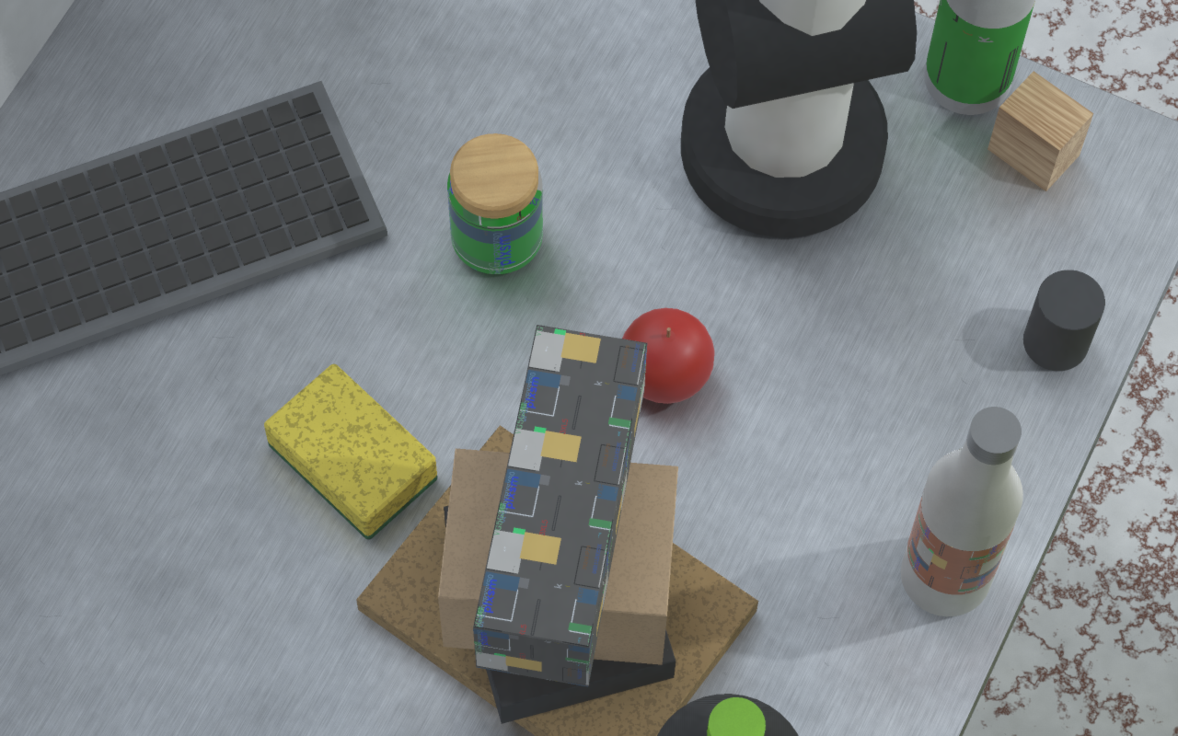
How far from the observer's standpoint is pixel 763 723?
1.463 meters

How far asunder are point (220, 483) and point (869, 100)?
0.524 metres

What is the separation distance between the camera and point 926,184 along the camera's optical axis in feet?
6.435

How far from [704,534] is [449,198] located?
0.927ft

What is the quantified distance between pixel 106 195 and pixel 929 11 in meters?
1.214

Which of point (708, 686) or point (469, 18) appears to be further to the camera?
point (469, 18)

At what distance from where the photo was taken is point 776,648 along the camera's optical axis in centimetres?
181.0

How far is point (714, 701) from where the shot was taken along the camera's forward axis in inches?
60.26

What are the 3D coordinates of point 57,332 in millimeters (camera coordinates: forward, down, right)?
(1888, -24, -361)

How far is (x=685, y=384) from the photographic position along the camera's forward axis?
1845 millimetres

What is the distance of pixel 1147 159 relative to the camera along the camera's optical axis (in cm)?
197.2

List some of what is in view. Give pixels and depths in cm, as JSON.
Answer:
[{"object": "box", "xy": [560, 506], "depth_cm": 162.3}, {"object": "keyboard", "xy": [177, 224], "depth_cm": 192.2}]

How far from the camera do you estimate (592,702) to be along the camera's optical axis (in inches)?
69.73

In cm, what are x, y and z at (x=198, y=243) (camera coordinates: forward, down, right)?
(191.6, -8.6, -26.9)

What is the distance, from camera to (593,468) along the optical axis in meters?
1.633

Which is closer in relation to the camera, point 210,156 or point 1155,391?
point 210,156

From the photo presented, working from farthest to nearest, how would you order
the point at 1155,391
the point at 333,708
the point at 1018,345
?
the point at 1155,391
the point at 1018,345
the point at 333,708

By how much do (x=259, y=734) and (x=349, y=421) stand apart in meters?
0.214
